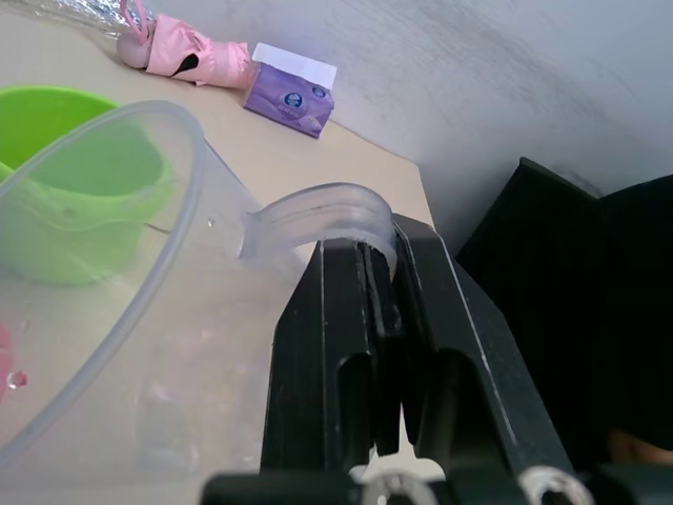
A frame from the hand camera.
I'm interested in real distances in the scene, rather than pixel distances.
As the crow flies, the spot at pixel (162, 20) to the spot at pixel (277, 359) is 23.8 inches.
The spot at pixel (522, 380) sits 2.5 inches from the camera.
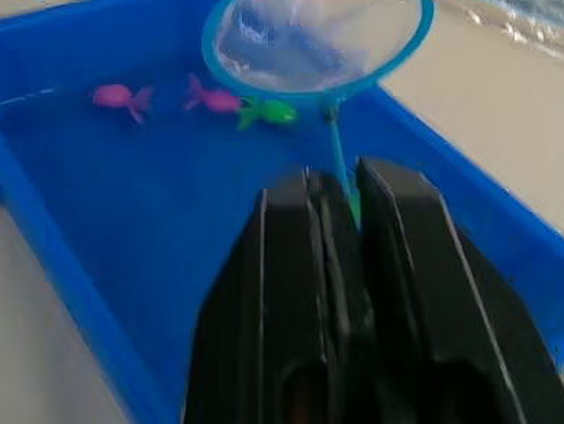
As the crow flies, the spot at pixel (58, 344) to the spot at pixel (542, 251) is 9.0 inches.
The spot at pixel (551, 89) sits 18.8 inches from the camera.
